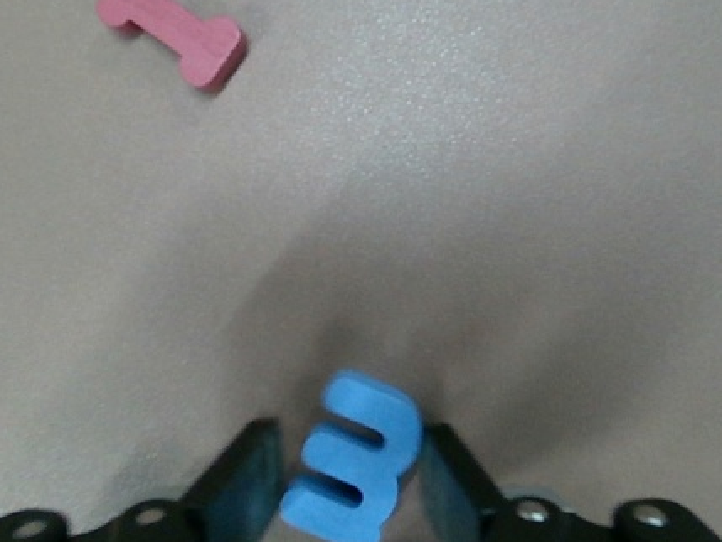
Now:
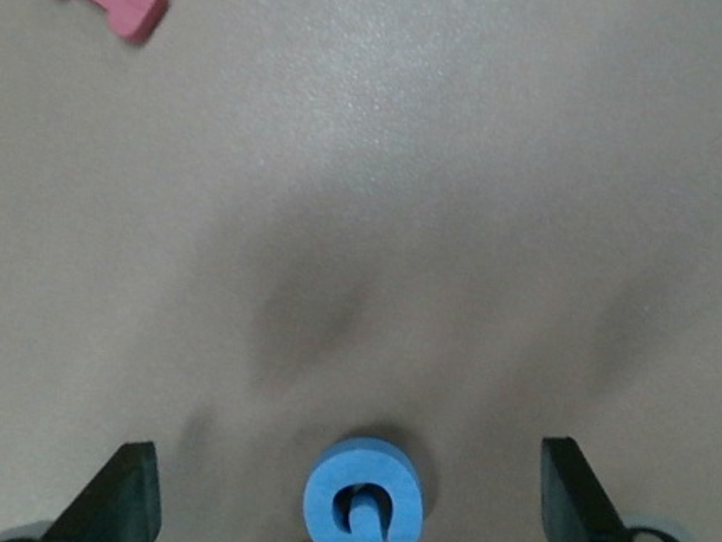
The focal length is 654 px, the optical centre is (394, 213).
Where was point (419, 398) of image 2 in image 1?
hidden
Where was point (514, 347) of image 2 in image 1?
[629, 464]
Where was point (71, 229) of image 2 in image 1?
[124, 301]
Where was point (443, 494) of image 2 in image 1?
out of view
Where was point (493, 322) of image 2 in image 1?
[607, 434]
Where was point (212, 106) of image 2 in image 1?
[292, 169]
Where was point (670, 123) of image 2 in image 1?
out of view
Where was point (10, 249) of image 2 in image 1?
[54, 320]
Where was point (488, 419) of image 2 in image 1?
out of view
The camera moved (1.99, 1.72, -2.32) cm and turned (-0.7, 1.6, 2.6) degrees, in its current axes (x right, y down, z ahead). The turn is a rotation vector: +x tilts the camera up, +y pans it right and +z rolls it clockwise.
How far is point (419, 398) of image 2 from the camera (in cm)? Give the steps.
Match in image 1: hidden, so can't triangulate
Depth by eye: about 17.3 cm
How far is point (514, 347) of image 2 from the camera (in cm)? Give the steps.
Match in image 1: (629, 464)
Lens distortion: small
With the camera's turn undone = (629, 464) rotated by (0.7, -1.6, -2.6) degrees = (618, 442)
Disparity in x = 618 - 514 = 104 px
Pixels from centre = 618 - 394 = 224 px
Depth = (focal length * move right - pixels from centre * move ahead) / disparity = (654 * 1.99 - 224 * (-2.32)) / 104 = (1301.46 - (-519.68)) / 104 = 1821.14 / 104 = 17.5 cm
